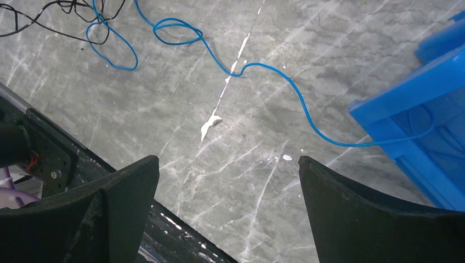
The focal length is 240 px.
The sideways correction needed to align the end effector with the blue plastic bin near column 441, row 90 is 0.083 m right.
